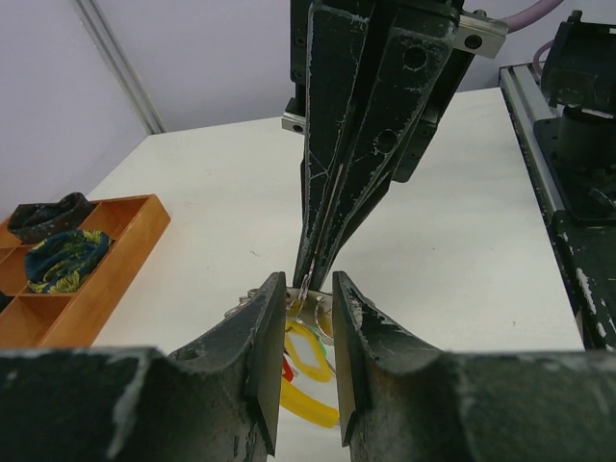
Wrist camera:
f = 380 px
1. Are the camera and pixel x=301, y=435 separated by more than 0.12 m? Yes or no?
yes
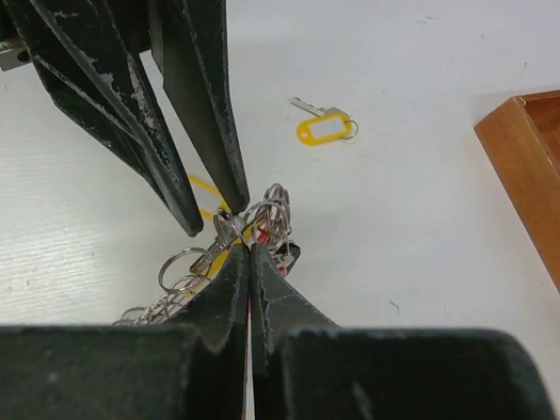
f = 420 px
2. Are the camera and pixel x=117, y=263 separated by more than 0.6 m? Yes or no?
no
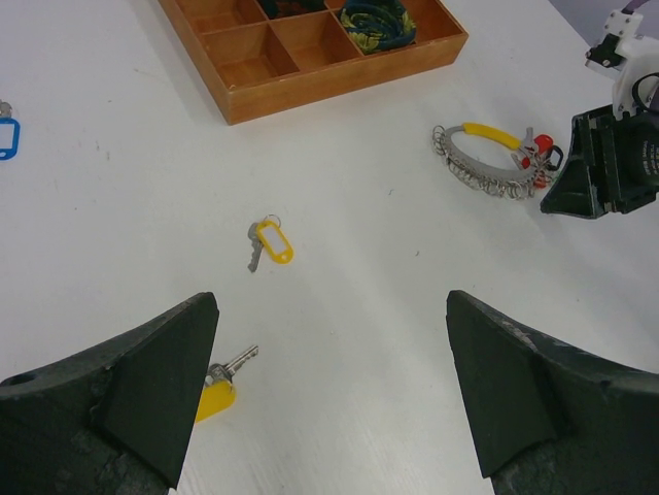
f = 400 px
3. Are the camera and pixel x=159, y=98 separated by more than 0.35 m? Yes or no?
yes
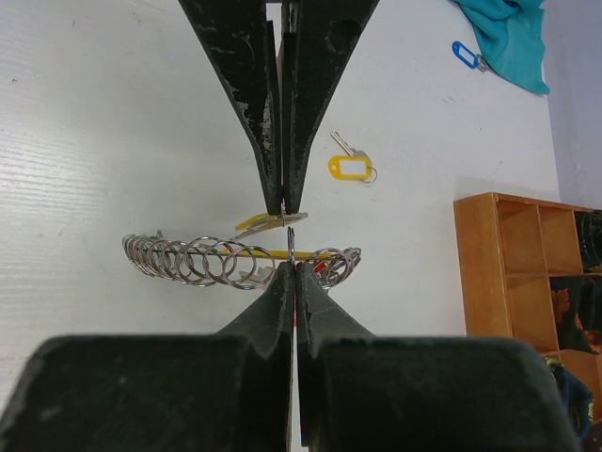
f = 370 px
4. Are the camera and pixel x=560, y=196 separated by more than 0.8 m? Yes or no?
no
